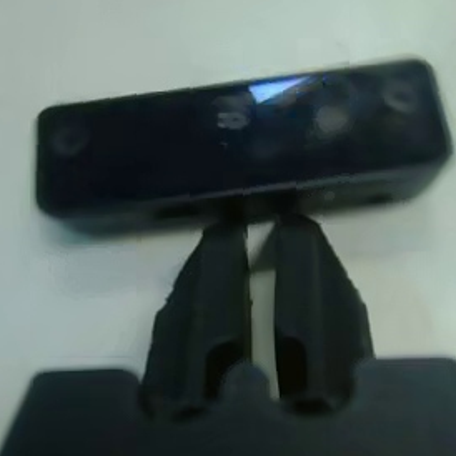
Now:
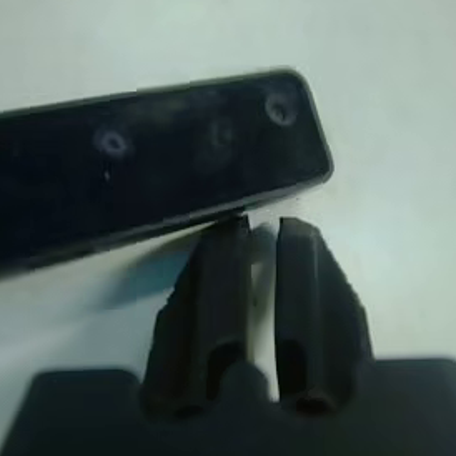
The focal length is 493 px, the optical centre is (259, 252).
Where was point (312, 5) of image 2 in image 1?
out of view
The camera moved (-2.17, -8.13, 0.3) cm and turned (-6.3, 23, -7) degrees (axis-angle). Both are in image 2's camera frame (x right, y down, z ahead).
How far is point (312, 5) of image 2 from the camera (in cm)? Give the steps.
Same point in image 1: out of view, so can't triangulate
Estimated depth ≈ 13.3 cm
